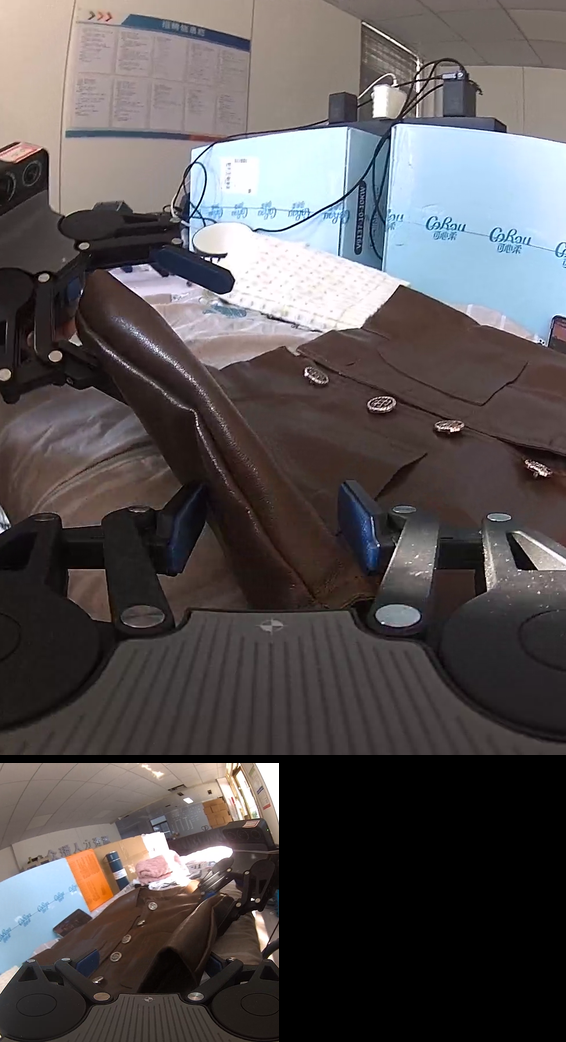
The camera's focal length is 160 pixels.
(1) Tell me how far into the scene the brown leather jacket at (127,922) sits, measured from the camera. (in centimetres) Number only.
Solution: 36.6
(2) What's the depth of point (112,915) in this frame in centimetres? Number only.
Solution: 45.2
(3) closest to cam between point (143,847) and the pink folded garment at (155,868)?
Solution: pink folded garment at (155,868)
(4) Which is further off, point (177,805) or point (24,887)?
Solution: point (177,805)
(5) In this picture, how far from the camera is point (123,774) in centimetres? Number only.
Solution: 243.8
(6) Could you estimate how far point (242,807) is from the camera in centimetres? Number only.
Solution: 319.9
(7) Compute the depth of point (28,930) in camera coordinates. (in centimetres) Number only.
Solution: 37.8
(8) dist the pink folded garment at (155,868) to the brown leather jacket at (127,922) in centimetres? Number only.
Solution: 32.4
